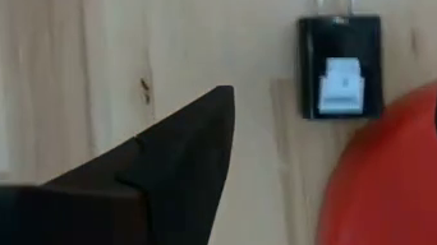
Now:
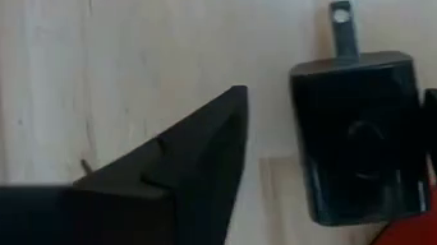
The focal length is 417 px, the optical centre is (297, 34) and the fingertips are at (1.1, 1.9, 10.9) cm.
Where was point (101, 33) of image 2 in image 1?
out of view
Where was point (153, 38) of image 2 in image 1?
out of view
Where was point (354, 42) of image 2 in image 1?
out of view
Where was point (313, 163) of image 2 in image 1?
[309, 82]
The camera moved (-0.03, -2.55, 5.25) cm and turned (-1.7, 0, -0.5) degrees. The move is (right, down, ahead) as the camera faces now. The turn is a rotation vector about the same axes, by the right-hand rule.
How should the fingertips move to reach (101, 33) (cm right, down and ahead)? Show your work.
In image 1: out of view, so can't triangulate
Depth by eye ≈ 13.1 cm
Right of the camera = (x - centre x) · depth / focal length = (101 - 297) · 13.1 / 417 = -6.2 cm
Down from the camera = (y - centre y) · depth / focal length = (33 - 34) · 13.1 / 417 = 0.0 cm
From the fingertips = (right, down, depth) - fingertips = (-6.2, 0.0, 13.1) - (1.1, 1.9, 10.9) = (-7.3, -1.9, 2.2) cm
Is that point where the fingertips would close? no
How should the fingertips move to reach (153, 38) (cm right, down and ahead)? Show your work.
In image 1: out of view, so can't triangulate
Depth by eye ≈ 13.2 cm
Right of the camera = (x - centre x) · depth / focal length = (153 - 297) · 13.2 / 417 = -4.6 cm
Down from the camera = (y - centre y) · depth / focal length = (38 - 34) · 13.2 / 417 = 0.1 cm
From the fingertips = (right, down, depth) - fingertips = (-4.6, 0.1, 13.2) - (1.1, 1.9, 10.9) = (-5.7, -1.8, 2.3) cm
Is that point where the fingertips would close? no
